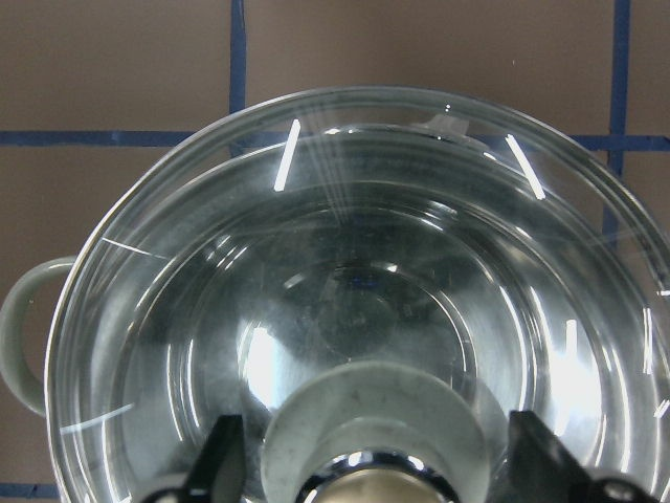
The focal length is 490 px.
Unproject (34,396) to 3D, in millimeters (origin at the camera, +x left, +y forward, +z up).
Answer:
(124, 199, -59)

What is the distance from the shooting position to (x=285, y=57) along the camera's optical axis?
0.307 metres

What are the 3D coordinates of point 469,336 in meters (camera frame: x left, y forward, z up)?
(-0.073, 0.267, -0.047)

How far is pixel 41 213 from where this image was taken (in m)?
0.316

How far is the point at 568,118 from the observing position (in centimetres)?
30.5

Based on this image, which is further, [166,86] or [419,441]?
[166,86]

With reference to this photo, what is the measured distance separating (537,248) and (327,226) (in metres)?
0.089

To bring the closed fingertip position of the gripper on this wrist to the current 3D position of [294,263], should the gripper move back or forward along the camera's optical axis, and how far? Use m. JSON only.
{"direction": "forward", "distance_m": 0.045}

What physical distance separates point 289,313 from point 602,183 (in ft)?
0.509

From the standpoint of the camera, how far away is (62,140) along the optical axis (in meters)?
0.313

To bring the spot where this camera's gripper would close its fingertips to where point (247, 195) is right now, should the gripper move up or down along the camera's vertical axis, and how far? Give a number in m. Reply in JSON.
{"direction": "up", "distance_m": 0.078}

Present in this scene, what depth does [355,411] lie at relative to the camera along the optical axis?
14.3 cm

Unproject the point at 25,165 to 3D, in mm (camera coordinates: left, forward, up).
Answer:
(202, 315, 56)

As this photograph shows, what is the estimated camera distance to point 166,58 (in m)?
0.308

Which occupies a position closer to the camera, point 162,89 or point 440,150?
point 440,150

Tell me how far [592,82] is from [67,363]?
0.321 metres

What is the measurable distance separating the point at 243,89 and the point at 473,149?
0.599 ft

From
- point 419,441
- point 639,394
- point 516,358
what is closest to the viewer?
point 419,441

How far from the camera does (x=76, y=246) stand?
31.7 cm

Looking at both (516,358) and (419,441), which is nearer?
(419,441)

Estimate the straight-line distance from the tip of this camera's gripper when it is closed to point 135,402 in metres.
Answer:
0.093

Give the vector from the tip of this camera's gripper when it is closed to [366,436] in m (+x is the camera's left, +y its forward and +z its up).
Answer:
(0.004, -0.026, 0.007)

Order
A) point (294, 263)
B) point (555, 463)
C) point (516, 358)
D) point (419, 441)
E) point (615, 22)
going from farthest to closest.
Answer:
point (615, 22) → point (516, 358) → point (294, 263) → point (419, 441) → point (555, 463)

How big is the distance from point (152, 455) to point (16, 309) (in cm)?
8.8

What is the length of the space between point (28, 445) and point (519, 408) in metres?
0.317

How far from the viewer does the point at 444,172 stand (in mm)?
184

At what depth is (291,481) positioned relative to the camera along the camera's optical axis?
0.146 metres
